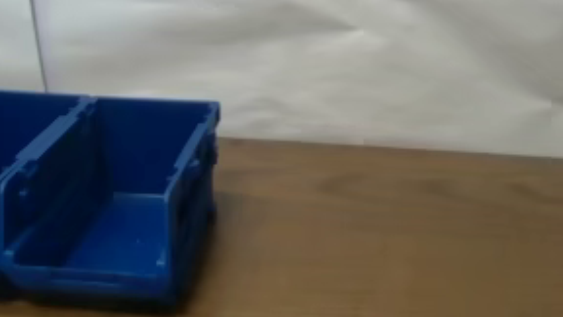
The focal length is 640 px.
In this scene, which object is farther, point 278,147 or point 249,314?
point 278,147

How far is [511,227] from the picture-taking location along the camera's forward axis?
0.48 meters

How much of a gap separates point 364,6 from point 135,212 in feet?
0.85

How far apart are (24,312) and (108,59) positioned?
0.941ft

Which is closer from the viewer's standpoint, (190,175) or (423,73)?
(190,175)

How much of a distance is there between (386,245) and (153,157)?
18.8 cm

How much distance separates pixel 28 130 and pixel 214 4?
0.623ft

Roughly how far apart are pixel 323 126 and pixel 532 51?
195 millimetres

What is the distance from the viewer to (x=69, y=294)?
14.63 inches

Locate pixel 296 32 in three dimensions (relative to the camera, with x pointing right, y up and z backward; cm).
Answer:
(1.3, 10.9, -57.5)

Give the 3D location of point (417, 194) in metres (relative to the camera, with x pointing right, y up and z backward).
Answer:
(0.113, -0.031, -0.530)

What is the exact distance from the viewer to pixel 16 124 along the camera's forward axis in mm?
498

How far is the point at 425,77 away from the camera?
0.58 metres

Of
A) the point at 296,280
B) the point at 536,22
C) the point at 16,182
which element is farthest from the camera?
the point at 536,22

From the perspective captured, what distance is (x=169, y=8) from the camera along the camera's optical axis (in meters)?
0.58

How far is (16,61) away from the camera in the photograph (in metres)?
0.61

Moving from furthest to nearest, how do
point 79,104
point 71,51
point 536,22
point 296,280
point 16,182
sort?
point 71,51
point 536,22
point 79,104
point 296,280
point 16,182

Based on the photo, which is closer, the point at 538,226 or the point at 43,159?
the point at 43,159

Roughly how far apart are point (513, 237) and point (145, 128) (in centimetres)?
28.7

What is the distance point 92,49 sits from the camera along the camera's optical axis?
601 millimetres

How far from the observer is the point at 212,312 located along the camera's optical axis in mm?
385

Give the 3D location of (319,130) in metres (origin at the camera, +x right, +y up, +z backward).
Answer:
(0.036, 0.026, -0.612)

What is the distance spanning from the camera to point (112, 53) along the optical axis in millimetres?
600
